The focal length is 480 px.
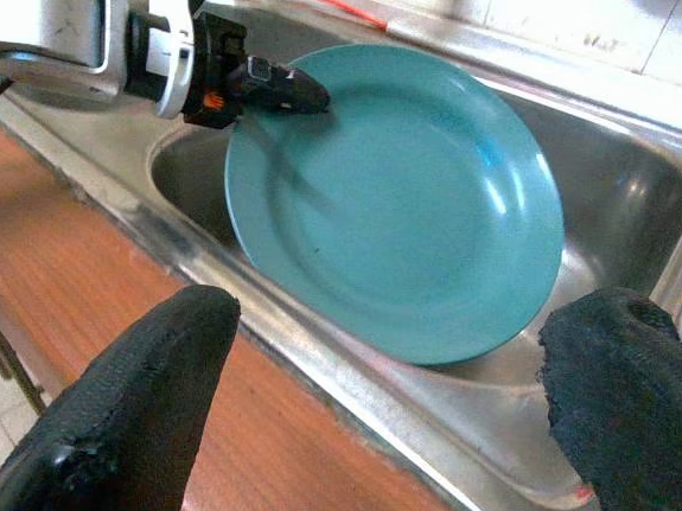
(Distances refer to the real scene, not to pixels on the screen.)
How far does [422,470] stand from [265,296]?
103mm

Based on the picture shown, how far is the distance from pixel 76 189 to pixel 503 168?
0.27m

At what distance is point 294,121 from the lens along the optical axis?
1.031 feet

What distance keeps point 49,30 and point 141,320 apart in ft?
0.69

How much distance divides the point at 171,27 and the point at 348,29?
15.60 inches

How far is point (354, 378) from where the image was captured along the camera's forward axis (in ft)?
0.62

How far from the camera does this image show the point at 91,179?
0.28 meters

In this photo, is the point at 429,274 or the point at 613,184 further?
the point at 613,184

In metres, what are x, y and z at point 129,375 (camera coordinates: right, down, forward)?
(-0.030, 0.017, 0.067)

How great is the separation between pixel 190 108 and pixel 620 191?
370 mm

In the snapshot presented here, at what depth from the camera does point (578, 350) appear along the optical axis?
0.277ft

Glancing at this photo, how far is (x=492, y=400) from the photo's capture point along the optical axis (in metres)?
0.18

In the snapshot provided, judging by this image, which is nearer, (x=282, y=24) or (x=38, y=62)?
(x=38, y=62)

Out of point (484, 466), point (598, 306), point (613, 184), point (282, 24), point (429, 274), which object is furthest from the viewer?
point (282, 24)

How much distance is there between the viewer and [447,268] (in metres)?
0.31

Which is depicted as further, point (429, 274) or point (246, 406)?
point (429, 274)

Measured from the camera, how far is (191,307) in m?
0.09

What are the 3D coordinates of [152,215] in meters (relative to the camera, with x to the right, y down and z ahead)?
(-0.101, -0.022, 0.259)

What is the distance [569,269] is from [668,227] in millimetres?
130

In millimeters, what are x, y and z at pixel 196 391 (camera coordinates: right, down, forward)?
(-24, 23, 81)

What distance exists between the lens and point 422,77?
1.131ft

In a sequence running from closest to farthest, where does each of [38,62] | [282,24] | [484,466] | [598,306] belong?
[598,306], [484,466], [38,62], [282,24]

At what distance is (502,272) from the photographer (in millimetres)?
307
